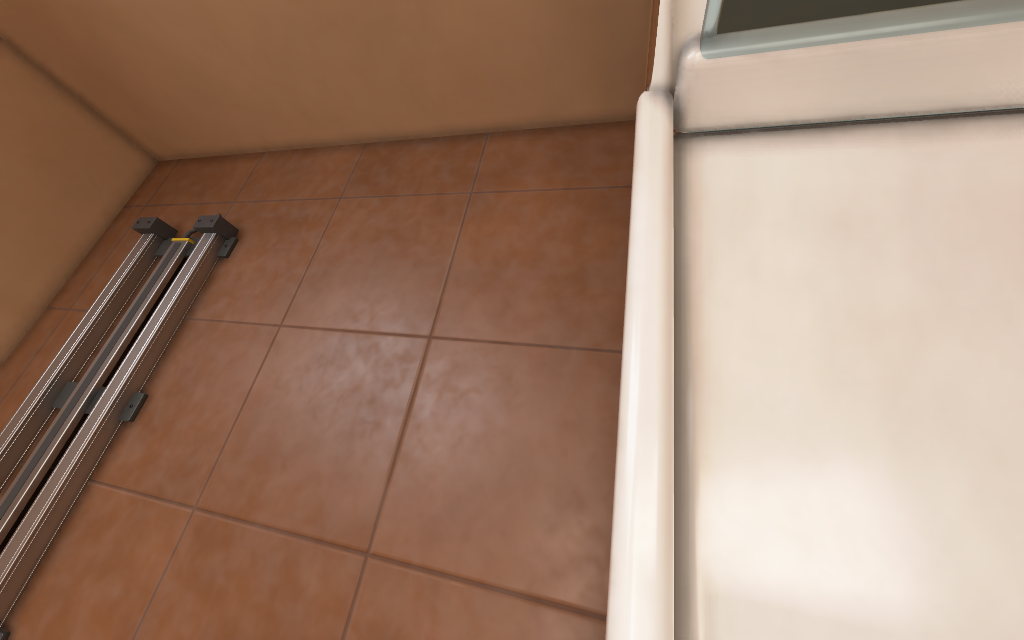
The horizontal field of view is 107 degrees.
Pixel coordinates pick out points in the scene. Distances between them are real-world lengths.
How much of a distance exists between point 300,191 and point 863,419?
3.940 ft

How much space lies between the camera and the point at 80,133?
1.10 metres

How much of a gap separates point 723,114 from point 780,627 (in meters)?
0.57

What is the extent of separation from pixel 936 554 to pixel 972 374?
0.556ft

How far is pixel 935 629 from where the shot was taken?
0.947 feet

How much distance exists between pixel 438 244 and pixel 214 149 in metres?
0.92

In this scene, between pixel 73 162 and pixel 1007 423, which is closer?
pixel 1007 423

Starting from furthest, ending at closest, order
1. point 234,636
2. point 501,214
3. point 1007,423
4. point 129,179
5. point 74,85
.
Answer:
point 129,179, point 74,85, point 501,214, point 234,636, point 1007,423

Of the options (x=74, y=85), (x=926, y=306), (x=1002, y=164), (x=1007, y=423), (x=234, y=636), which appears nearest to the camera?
(x=1007, y=423)

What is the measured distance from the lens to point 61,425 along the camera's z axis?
2.633 ft

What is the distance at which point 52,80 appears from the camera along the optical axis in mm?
1042

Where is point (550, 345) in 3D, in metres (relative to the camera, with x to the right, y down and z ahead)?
(0.066, 0.044, 0.660)

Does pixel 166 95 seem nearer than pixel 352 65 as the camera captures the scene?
No

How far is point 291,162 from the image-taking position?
1098mm

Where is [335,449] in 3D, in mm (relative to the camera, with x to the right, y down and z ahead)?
(-307, 225, 665)

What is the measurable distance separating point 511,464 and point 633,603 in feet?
1.02

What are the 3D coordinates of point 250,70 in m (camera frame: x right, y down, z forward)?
(-0.626, -0.598, 0.915)

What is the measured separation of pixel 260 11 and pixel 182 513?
987 mm

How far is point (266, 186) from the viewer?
3.521 ft

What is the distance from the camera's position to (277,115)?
1.02 meters

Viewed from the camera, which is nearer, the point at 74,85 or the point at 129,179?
the point at 74,85

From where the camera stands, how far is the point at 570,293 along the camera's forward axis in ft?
2.29

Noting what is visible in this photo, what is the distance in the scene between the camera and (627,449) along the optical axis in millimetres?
341
